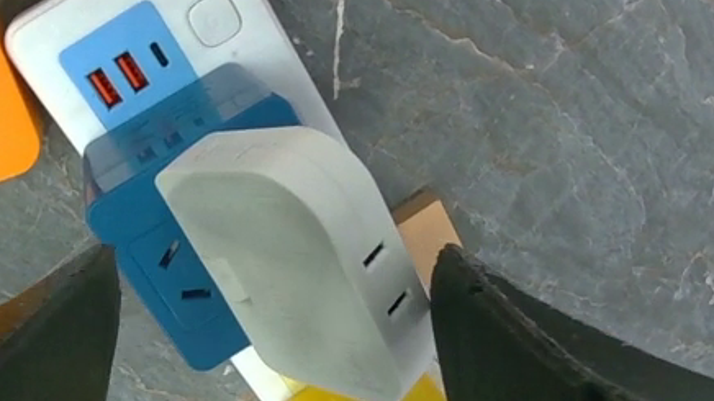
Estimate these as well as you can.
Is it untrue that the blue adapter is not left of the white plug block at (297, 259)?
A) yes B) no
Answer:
A)
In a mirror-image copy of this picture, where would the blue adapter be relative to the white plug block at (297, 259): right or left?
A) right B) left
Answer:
A)
